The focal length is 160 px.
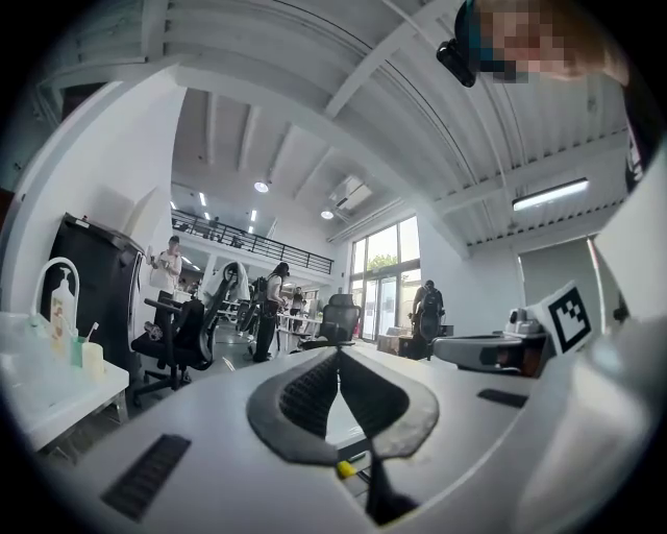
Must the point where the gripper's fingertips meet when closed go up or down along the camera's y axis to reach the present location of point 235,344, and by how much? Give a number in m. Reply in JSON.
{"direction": "down", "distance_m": 1.413}

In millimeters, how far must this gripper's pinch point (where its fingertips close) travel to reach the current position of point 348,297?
1791

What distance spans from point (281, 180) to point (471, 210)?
6.275 metres

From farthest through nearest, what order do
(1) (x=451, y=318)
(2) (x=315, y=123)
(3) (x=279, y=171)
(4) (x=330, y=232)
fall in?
(4) (x=330, y=232) > (3) (x=279, y=171) > (1) (x=451, y=318) > (2) (x=315, y=123)

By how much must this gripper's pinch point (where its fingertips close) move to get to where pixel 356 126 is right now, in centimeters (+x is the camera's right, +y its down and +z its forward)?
(19.7, -134.0, 103.3)

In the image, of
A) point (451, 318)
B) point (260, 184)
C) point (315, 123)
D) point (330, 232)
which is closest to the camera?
point (315, 123)

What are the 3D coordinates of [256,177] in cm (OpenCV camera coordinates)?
(-318.8, -370.2, 557.9)

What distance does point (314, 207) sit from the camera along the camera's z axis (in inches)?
269.51

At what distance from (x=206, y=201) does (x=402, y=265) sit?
7848mm

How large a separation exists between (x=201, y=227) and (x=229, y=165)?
278.6cm

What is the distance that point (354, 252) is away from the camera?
6.780 m

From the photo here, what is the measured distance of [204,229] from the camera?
186.55 inches

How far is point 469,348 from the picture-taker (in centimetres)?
12.1

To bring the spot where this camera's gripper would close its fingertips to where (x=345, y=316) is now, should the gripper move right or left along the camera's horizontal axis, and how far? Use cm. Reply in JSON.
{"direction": "right", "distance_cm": 12.0}

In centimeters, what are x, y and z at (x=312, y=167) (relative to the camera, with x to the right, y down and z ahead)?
(-80.5, -363.2, 510.1)

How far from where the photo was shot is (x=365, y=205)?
5.898 meters

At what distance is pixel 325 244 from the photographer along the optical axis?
24.130 feet

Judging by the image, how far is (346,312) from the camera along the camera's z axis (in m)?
1.783

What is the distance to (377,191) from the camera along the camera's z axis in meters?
5.347

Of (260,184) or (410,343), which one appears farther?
(260,184)

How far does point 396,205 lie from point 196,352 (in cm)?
583.0

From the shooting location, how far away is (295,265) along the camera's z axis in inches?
249.58

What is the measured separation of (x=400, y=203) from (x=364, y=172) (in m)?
1.671

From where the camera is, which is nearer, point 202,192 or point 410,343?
point 410,343

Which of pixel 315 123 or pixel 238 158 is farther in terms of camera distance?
pixel 238 158

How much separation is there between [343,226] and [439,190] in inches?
206.61

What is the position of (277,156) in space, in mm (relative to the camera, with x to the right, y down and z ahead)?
(-1983, -3881, 4668)
